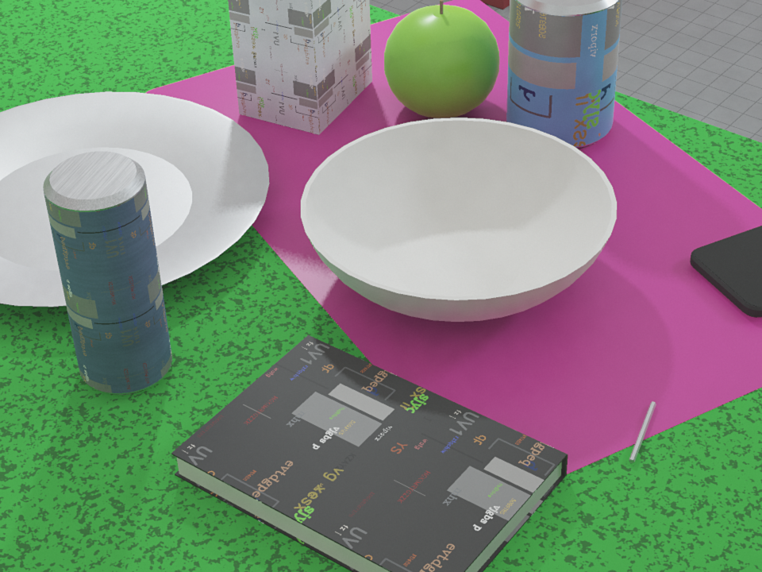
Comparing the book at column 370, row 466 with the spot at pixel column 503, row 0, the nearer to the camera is the book at column 370, row 466.
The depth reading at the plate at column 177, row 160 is 103.1 cm.
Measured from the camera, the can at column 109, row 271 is 79.6 cm away.
